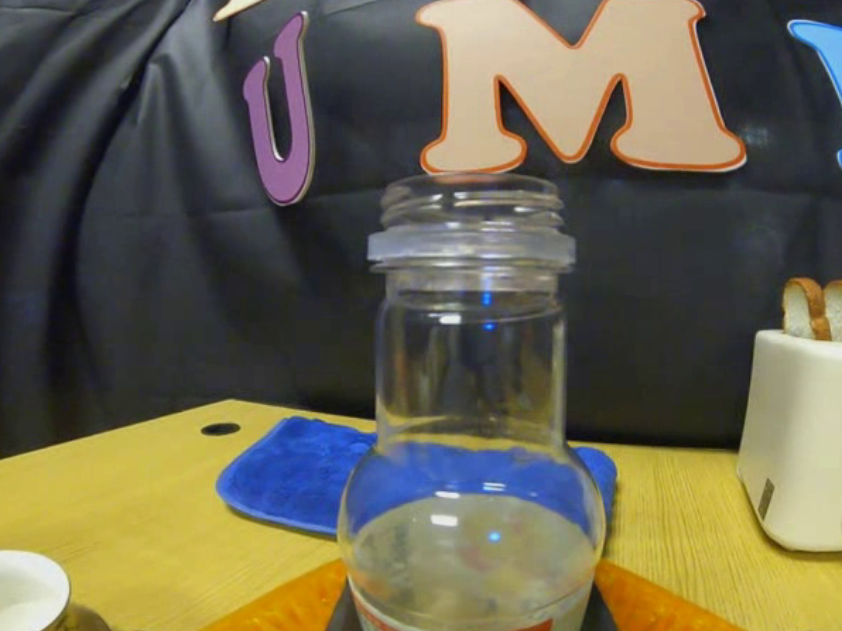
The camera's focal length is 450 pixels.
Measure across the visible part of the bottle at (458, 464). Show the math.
True size ≈ 5.2 cm
Edges: (358, 464), (582, 464)
Apparent size = 582 - 358 = 224 px
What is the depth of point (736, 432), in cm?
46.3
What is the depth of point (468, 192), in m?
0.08
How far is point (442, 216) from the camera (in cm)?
8.3
